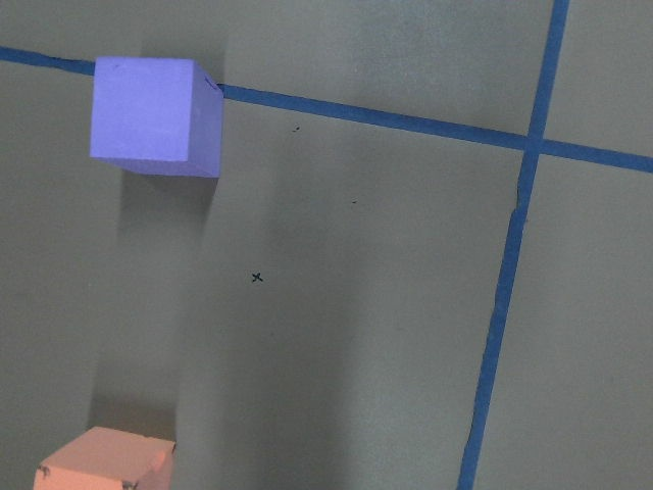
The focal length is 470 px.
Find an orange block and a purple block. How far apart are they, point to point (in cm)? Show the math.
Orange block: pixel (103, 464), depth ≈ 28.1 cm
Purple block: pixel (154, 113), depth ≈ 27.1 cm
Difference across the image ≈ 21.0 cm
Depth difference = 28.1 - 27.1 = 1.0 cm
Distance = sqrt(difference across the image^2 + depth difference^2) = sqrt(21.0^2 + 1.0^2) = 21.0 cm
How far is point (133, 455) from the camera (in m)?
0.299
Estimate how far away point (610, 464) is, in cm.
30.7
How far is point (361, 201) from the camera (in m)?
0.321
